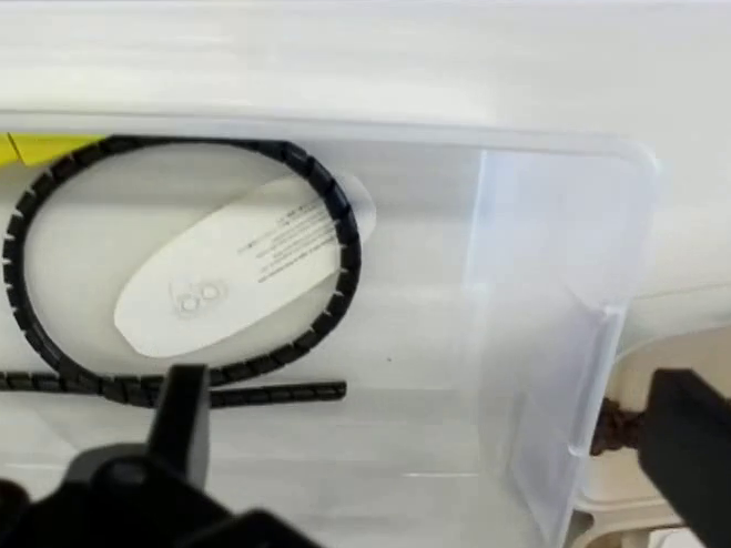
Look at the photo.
1. Between the spot at x=257, y=447 and the black coil at x=13, y=255, which is nearer the lens?
The black coil at x=13, y=255
2. Between the spot at x=453, y=500 and the white oval paper at x=236, y=271, which is nearer the lens?
The white oval paper at x=236, y=271
3. Estimate how far from the lens the spot at x=1, y=219 is.
About 39.2 centimeters
4. How far away does the spot at x=134, y=270 sit from the point where this was shot?
About 40.9 centimeters
